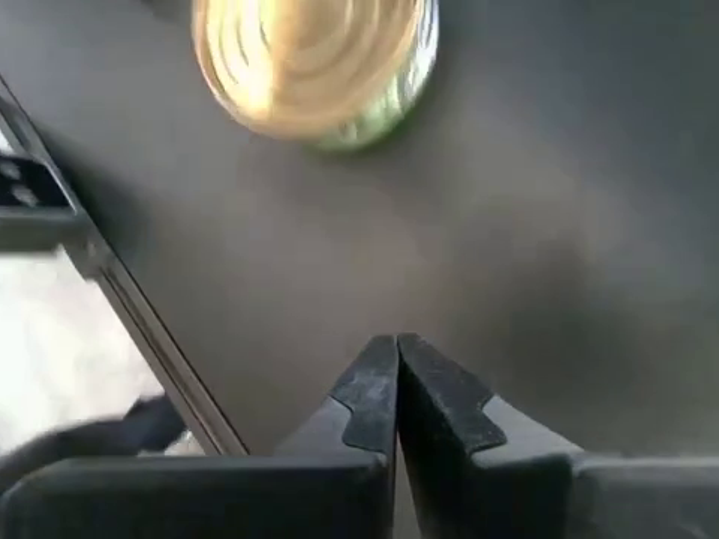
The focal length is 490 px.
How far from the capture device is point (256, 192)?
209 mm

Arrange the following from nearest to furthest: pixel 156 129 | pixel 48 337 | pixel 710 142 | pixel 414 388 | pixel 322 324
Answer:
pixel 414 388
pixel 710 142
pixel 322 324
pixel 156 129
pixel 48 337

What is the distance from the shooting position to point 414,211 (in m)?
0.184

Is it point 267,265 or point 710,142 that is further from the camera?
point 267,265

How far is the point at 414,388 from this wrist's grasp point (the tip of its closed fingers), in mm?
26

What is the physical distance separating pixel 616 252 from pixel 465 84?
0.079m

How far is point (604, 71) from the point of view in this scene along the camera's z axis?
0.160m

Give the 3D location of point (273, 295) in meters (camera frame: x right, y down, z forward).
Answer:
(-0.037, 0.011, 0.206)

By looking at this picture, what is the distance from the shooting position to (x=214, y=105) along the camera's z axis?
0.217m

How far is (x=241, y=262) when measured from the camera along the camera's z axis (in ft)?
0.697

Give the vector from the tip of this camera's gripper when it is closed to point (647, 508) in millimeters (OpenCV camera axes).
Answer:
(12, -1, -74)

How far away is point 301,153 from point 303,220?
2.8cm

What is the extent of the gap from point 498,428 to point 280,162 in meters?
0.164

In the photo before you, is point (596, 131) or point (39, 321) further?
point (39, 321)

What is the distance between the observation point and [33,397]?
1.433 m

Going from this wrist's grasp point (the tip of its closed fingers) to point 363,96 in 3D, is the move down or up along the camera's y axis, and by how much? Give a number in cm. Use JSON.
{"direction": "up", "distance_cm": 7.4}

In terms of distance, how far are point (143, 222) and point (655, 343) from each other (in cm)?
21.8

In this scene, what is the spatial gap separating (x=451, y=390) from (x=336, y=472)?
45 millimetres

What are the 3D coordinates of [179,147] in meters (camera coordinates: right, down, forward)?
(-0.084, -0.057, 0.224)

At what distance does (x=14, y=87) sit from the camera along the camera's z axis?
0.265 meters

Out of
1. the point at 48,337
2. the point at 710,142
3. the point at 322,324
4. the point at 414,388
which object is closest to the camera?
the point at 414,388

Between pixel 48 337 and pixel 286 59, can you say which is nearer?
pixel 286 59

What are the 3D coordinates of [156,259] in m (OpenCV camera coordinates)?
(-0.096, -0.005, 0.229)

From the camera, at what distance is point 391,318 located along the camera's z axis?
0.616ft

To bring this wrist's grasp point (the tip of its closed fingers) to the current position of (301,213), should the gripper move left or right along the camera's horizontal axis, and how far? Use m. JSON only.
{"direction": "left", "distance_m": 0.033}

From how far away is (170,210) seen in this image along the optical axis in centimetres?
22.6

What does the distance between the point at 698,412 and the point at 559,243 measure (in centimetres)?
6.7
